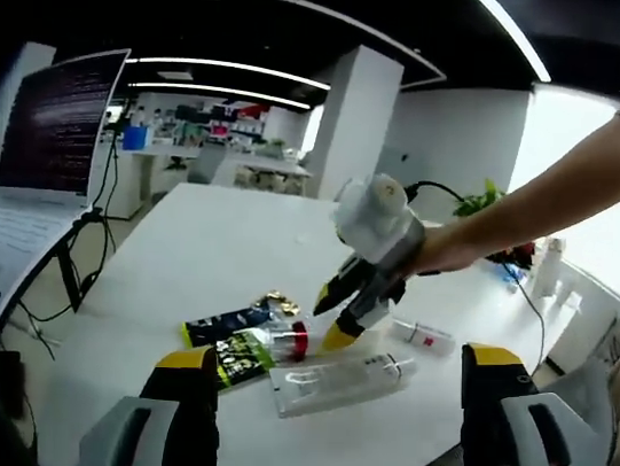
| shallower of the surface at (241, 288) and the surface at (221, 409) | the surface at (221, 409) |
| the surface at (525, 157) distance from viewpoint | 1633 millimetres |
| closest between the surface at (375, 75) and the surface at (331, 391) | the surface at (331, 391) |
